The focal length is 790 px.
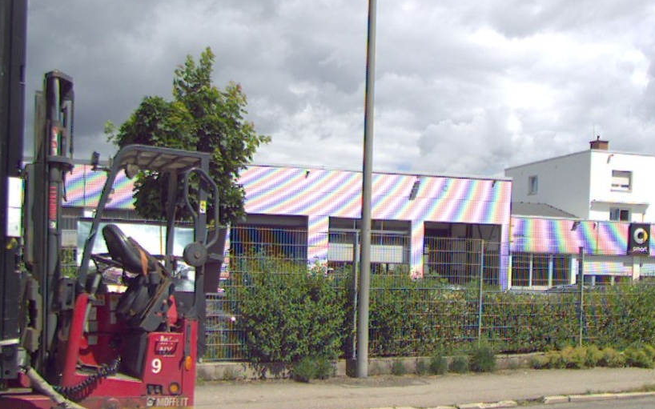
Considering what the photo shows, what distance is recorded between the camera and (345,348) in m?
12.1

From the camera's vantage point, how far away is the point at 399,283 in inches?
500

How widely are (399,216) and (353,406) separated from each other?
36940mm

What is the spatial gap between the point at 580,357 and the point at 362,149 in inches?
235

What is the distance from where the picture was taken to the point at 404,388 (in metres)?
10.7

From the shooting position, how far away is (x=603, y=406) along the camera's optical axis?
1011cm

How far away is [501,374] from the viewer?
12.2 m

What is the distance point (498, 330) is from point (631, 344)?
3.12 meters

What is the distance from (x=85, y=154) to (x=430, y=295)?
323 inches

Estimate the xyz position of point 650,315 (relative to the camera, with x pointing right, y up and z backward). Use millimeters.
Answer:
(6426, -2136, -15614)

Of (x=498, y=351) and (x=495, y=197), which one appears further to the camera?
(x=495, y=197)

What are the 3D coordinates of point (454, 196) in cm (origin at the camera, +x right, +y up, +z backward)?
(633, 32, -3964)

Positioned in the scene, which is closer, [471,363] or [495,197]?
[471,363]

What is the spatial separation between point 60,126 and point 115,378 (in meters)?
1.92

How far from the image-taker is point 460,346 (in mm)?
13067

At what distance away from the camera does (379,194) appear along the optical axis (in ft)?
127

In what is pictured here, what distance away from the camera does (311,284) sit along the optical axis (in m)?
11.8

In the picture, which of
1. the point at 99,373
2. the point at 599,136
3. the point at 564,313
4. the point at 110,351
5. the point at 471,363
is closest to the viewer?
the point at 99,373

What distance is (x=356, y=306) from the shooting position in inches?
467

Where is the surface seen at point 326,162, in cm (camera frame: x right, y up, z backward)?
(-6, 184, -3796)

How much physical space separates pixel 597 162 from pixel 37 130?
181 feet

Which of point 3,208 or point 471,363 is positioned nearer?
point 3,208

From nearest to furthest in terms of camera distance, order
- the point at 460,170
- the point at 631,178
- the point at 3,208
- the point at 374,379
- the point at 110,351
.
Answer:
1. the point at 3,208
2. the point at 110,351
3. the point at 374,379
4. the point at 460,170
5. the point at 631,178
